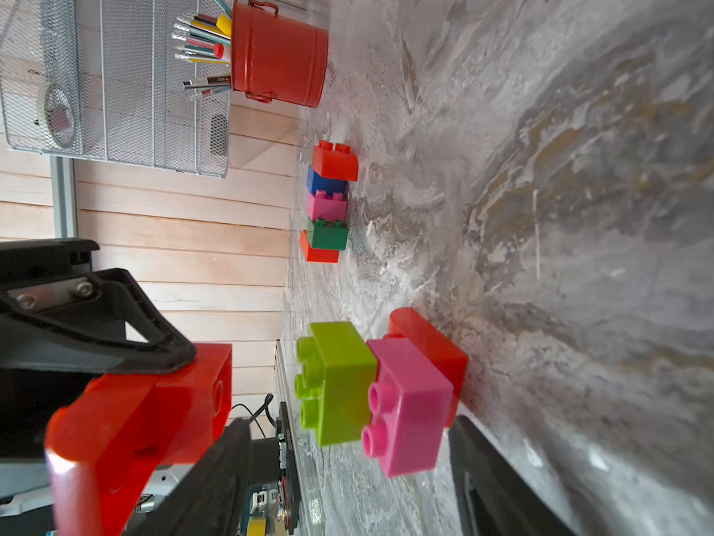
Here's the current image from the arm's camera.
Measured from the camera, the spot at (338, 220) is 27.5cm away.
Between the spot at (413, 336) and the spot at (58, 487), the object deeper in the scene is the spot at (413, 336).
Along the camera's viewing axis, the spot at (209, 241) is 67.4cm out.
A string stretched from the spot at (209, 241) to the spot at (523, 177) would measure 69.5cm.
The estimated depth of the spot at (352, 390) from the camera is 10.6cm.
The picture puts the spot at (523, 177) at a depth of 10.0cm.
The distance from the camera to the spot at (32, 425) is 11.8cm.
